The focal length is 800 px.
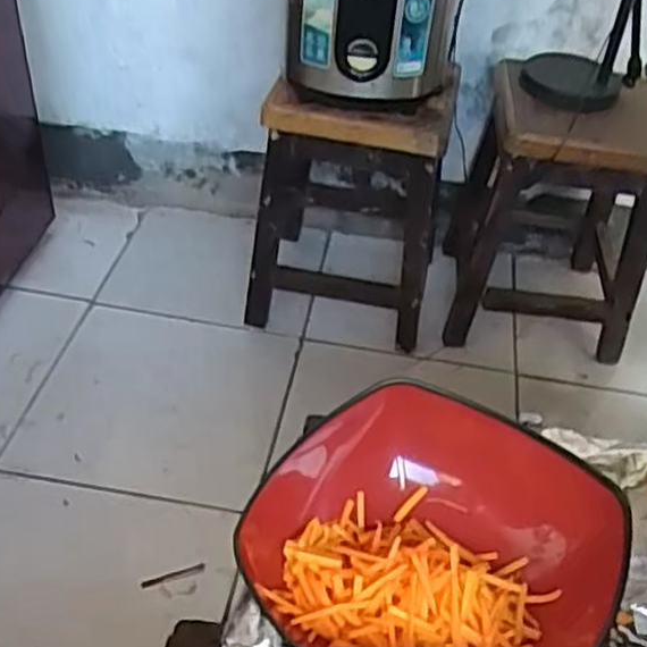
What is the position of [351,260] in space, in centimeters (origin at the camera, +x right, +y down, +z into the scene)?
(6.6, -14.4, 184.2)

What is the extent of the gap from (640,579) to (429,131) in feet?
2.986

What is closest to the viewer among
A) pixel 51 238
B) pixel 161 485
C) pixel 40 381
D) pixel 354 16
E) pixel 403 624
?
pixel 403 624

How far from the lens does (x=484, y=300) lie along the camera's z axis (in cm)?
147.0

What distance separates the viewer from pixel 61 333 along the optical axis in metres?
1.513

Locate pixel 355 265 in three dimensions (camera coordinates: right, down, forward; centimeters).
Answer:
(7.6, -13.4, 184.7)

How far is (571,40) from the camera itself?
4.806ft

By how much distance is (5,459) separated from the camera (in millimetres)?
1276

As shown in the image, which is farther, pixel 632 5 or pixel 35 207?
pixel 35 207

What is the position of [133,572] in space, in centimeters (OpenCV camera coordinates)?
(-26.4, 34.8, 112.5)

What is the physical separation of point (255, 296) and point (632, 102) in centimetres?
73.4

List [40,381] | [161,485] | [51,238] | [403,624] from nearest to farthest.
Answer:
[403,624] → [161,485] → [40,381] → [51,238]

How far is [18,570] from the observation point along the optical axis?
113.2 cm

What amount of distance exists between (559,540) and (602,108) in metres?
1.080

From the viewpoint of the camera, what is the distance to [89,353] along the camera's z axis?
1493 mm

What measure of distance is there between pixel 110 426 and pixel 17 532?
0.781ft

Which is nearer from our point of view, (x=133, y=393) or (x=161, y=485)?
(x=161, y=485)

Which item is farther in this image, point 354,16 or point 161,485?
point 161,485

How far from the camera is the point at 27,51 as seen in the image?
174.1 centimetres

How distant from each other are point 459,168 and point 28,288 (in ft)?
2.948

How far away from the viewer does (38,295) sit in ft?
5.226

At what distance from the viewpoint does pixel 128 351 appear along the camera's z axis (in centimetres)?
150.8

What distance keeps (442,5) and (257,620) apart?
0.944 m
